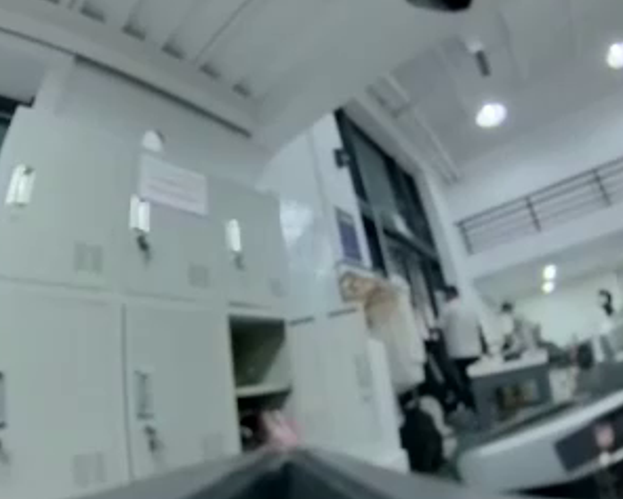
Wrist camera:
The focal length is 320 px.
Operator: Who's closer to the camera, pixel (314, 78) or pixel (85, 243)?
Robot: pixel (85, 243)
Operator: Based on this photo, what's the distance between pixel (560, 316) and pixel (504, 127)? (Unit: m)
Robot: 3.76
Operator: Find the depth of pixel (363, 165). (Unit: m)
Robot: 4.49
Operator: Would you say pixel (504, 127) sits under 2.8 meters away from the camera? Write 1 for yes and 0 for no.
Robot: 0
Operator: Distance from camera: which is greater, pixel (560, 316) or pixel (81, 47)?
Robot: pixel (560, 316)
